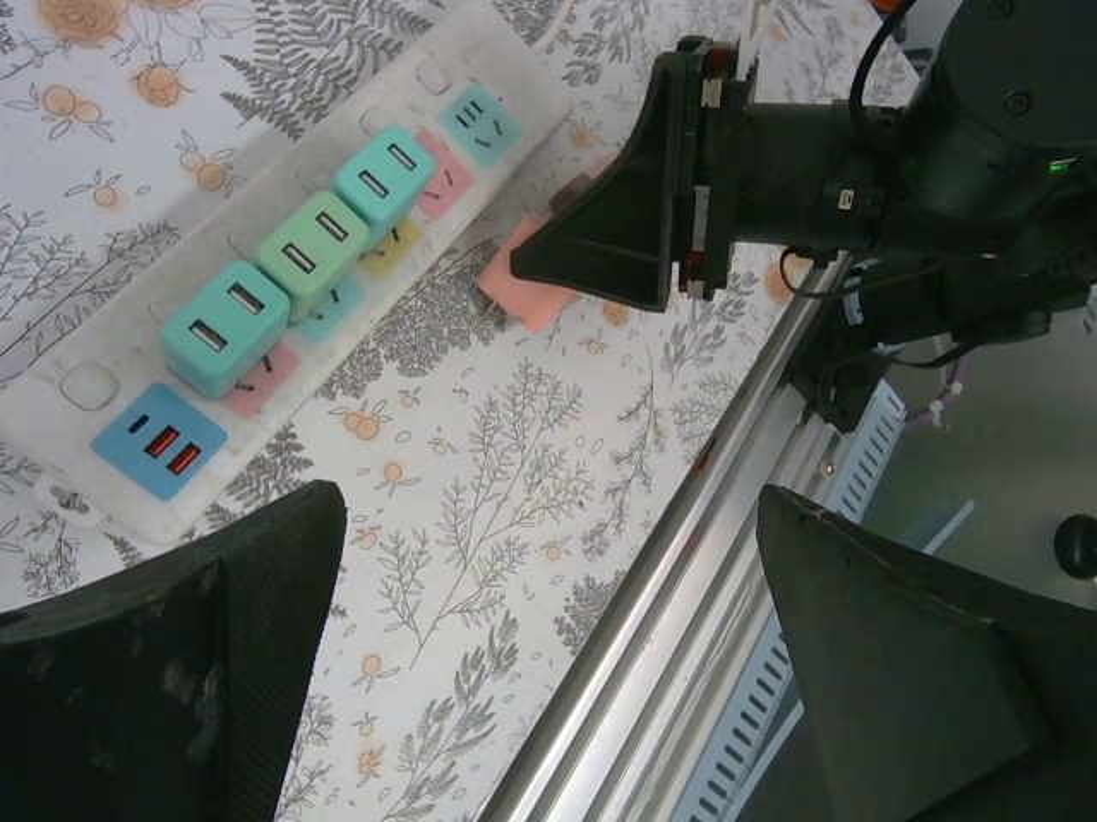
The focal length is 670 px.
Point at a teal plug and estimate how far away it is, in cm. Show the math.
Position in the image: (233, 321)
Edges: (179, 375), (271, 283)
Apparent size = sqrt((271 - 179)^2 + (375 - 283)^2) = 130 px
Real size: about 4.5 cm
Distance from the camera = focal length * real size / apparent size = 670 * 4.5 / 130 = 23.2 cm
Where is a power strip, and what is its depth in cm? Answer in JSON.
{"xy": [86, 384], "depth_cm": 24.3}
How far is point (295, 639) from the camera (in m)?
0.122
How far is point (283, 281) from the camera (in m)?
0.237
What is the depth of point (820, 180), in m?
0.254
